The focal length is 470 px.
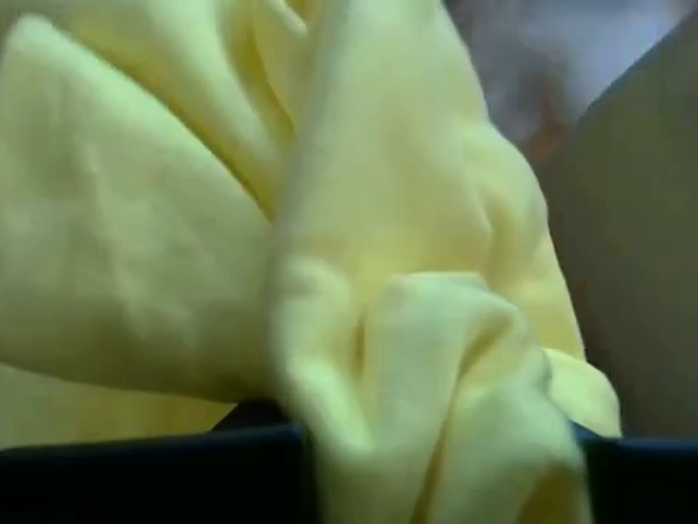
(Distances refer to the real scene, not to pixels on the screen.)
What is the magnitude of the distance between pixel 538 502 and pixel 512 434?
0.039 ft

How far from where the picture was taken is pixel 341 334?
0.259 ft

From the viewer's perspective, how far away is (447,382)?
7.4 cm

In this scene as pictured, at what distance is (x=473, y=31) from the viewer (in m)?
0.383

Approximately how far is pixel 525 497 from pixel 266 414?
0.112 ft

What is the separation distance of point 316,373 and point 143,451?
0.042 metres

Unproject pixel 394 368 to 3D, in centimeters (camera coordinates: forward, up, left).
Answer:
(7.1, -1.6, -0.7)

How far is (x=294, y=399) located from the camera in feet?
0.224

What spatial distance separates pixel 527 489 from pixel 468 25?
1.329ft

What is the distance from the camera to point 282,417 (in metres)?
0.064

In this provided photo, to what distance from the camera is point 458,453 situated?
64mm

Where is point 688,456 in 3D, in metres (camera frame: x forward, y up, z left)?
(0.036, -0.015, -0.026)

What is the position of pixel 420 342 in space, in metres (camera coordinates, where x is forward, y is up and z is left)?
(0.073, -0.012, -0.011)

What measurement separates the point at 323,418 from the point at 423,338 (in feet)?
0.066

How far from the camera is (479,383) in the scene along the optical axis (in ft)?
0.241

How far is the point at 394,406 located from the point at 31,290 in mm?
77

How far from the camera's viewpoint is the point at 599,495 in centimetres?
3.9

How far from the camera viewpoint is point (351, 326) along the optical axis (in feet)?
0.264

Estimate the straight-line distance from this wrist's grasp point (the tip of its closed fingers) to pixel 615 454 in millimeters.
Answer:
73
